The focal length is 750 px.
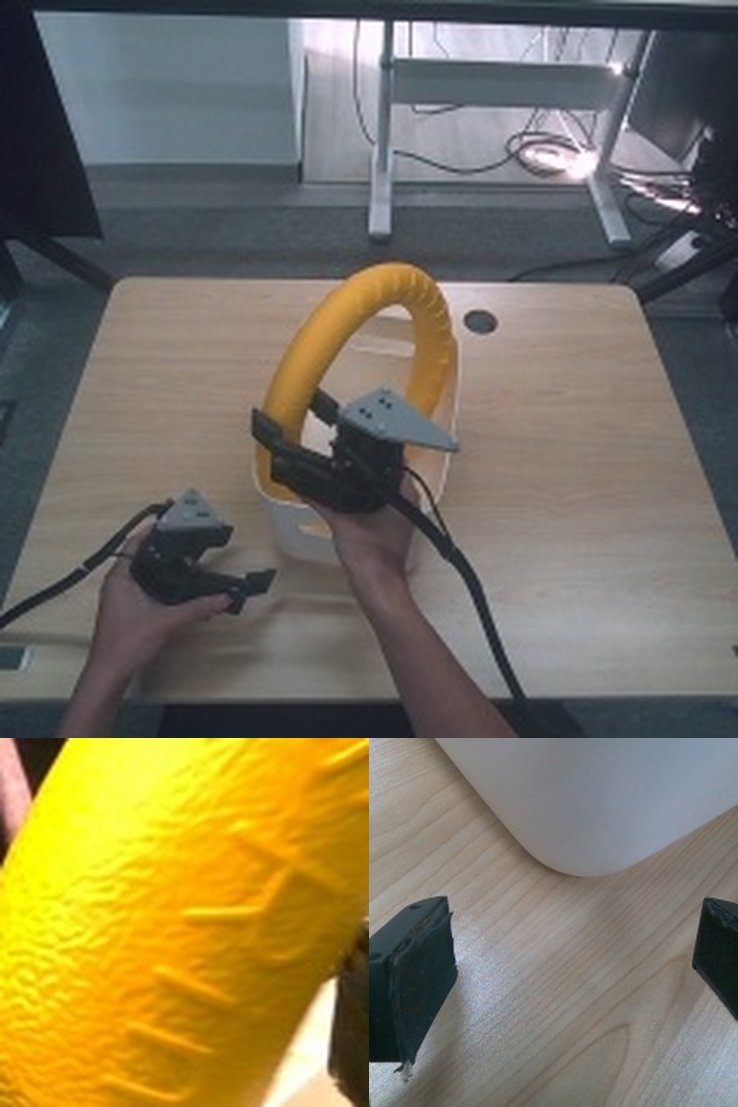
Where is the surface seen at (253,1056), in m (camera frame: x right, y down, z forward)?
(0.006, 0.013, 0.074)

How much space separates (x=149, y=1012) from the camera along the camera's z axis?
70mm

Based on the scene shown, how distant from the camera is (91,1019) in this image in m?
0.070

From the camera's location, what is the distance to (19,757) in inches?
56.51

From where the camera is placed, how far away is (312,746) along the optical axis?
0.217 feet

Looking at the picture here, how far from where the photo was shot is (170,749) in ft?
0.247

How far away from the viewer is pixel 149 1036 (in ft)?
0.231

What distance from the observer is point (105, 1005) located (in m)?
0.069

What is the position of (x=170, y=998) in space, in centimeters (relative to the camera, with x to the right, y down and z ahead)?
(-0.1, 0.7, 7.0)

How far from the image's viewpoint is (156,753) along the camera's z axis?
0.246 ft

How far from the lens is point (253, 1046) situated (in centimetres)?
7.4
